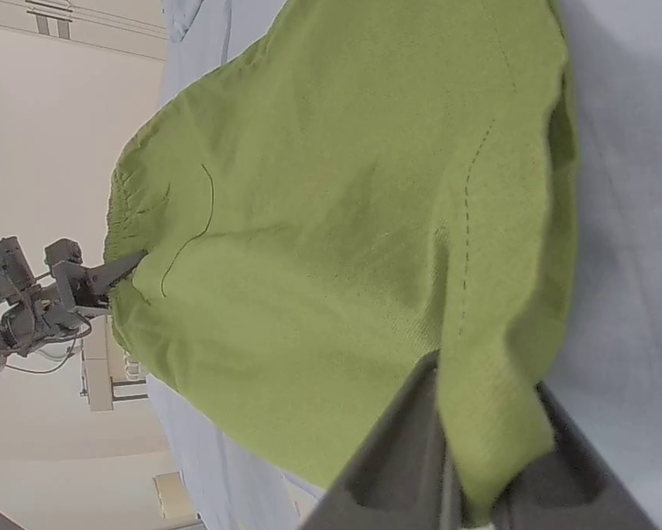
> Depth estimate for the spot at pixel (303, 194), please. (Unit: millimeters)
201 millimeters
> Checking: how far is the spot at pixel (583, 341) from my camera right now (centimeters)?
9.5 centimeters
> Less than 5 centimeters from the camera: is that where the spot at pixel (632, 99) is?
no
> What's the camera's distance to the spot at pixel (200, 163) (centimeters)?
32.7 centimeters
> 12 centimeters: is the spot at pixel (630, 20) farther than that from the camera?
no
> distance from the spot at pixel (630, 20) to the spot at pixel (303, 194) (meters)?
0.161 meters
